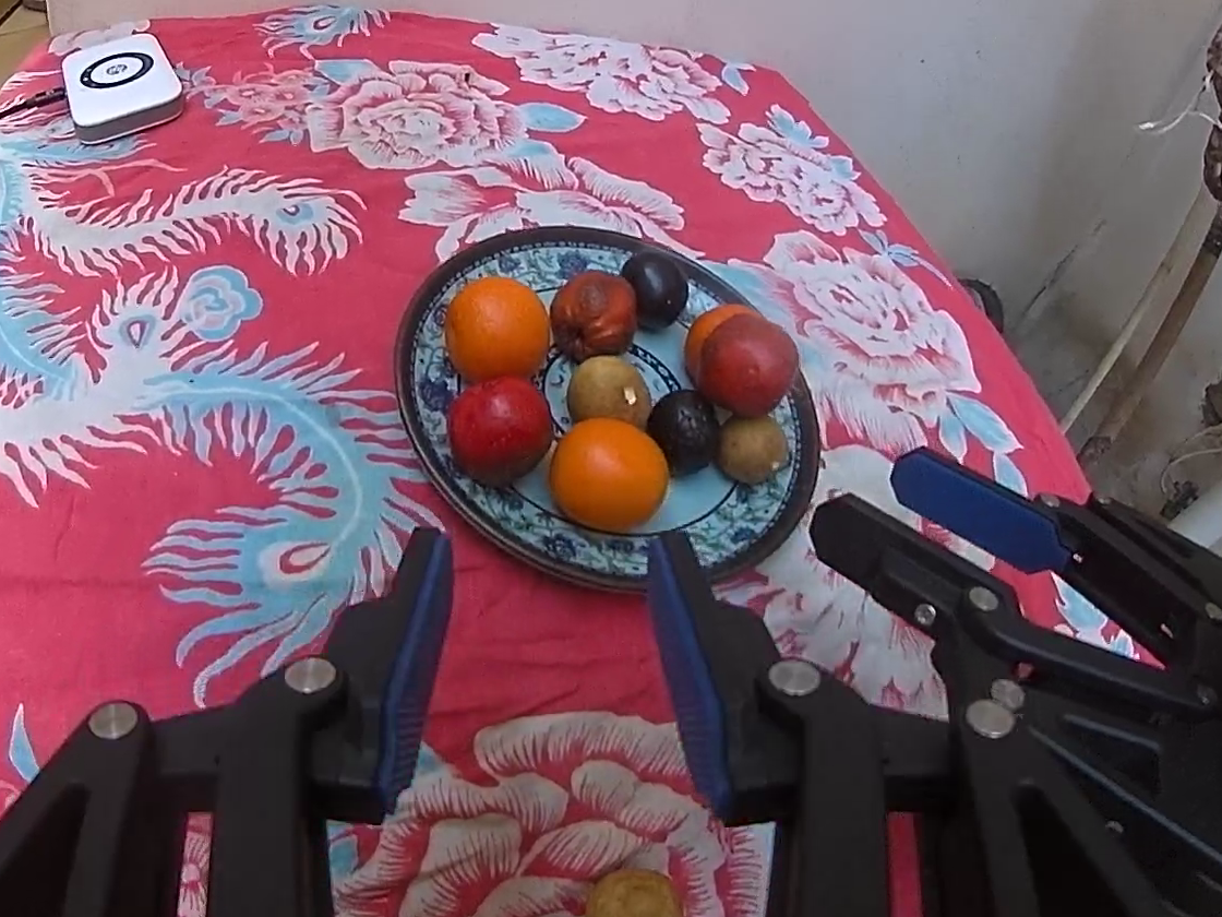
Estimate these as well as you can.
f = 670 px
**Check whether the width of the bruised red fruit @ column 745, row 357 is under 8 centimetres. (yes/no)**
yes

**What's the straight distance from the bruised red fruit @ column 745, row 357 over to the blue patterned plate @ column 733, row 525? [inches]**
about 2.1 inches

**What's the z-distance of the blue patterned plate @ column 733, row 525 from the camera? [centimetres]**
about 20.5 centimetres

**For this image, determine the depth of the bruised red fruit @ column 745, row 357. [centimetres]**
about 19.5 centimetres

